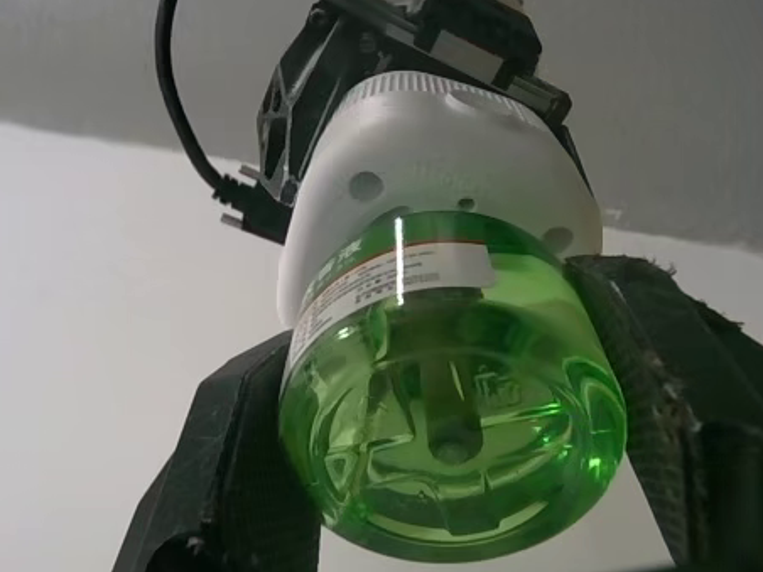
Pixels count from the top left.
A gripper closing on the small green bottle at <451, 419> needs an opening of about 4.0cm.
By my estimate, the small green bottle at <451, 419> is 8.1cm from the camera.
